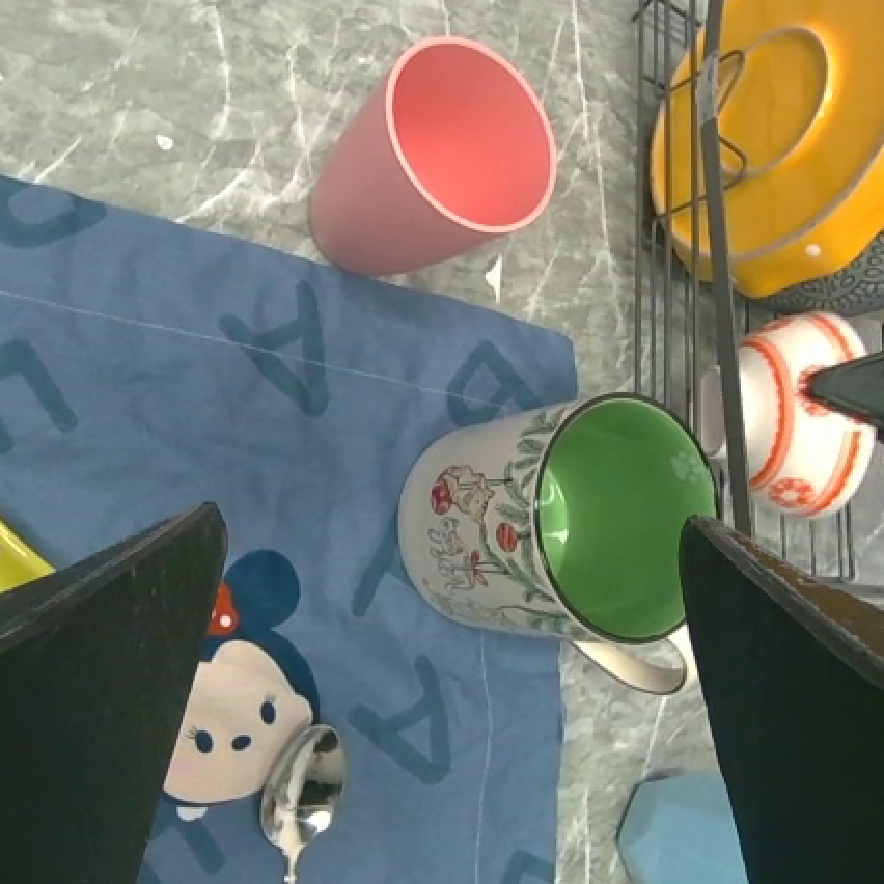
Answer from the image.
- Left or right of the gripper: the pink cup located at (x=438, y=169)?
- The pink cup located at (x=438, y=169)? left.
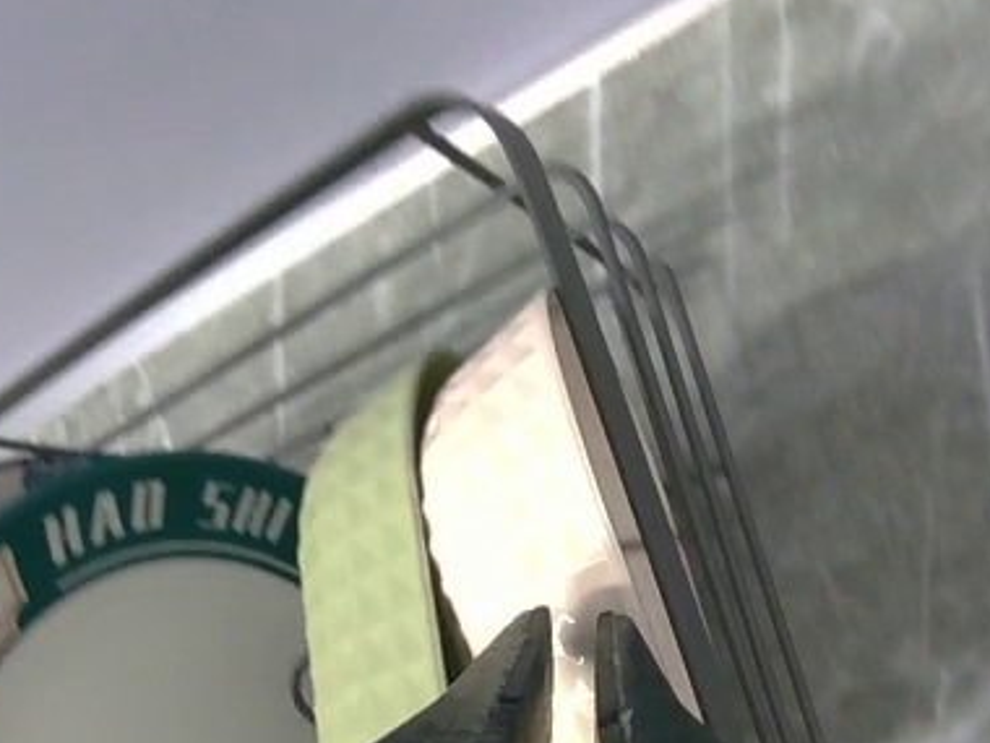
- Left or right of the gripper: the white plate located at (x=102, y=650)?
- The white plate located at (x=102, y=650)? left.
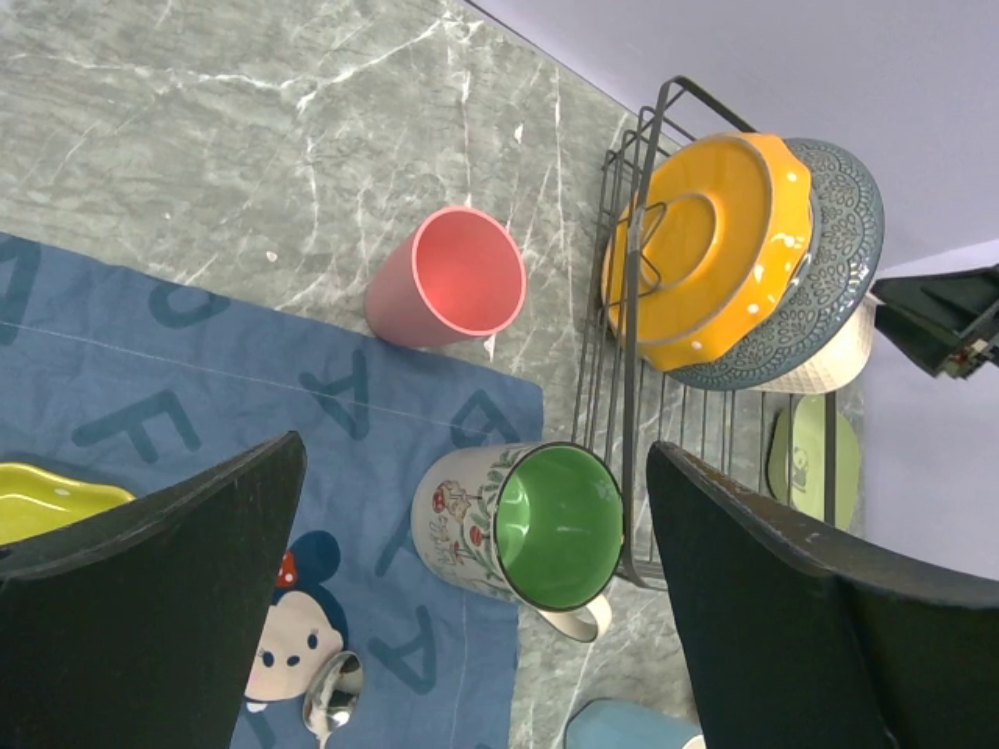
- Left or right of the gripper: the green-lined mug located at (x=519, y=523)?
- The green-lined mug located at (x=519, y=523)? right.
